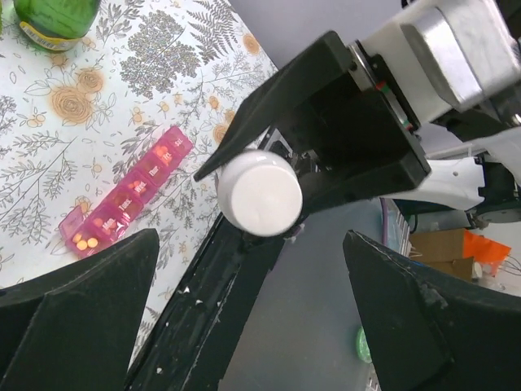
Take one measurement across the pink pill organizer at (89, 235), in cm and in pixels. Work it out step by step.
Real span ≈ 19.7 cm
Edge pixels: (68, 247), (191, 144)
Span in pixels = √((191 - 68)² + (247 - 144)²) = 160 px
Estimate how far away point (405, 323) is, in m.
0.089
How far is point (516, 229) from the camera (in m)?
2.032
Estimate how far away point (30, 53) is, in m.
0.342
